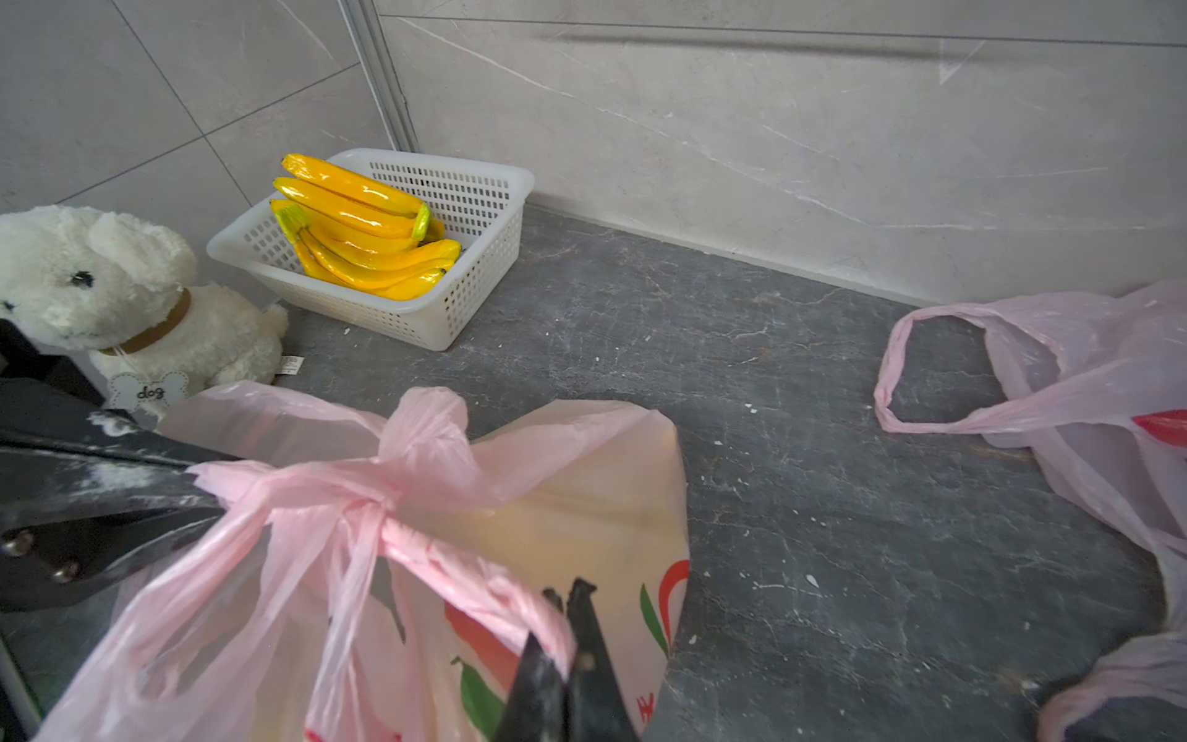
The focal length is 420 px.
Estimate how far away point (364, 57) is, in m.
0.658
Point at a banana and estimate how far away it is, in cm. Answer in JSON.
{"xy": [356, 214], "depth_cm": 56.3}
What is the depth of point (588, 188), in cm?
63.2
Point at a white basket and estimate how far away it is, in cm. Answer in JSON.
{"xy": [476, 194], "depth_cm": 57.1}
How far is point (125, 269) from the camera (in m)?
0.345
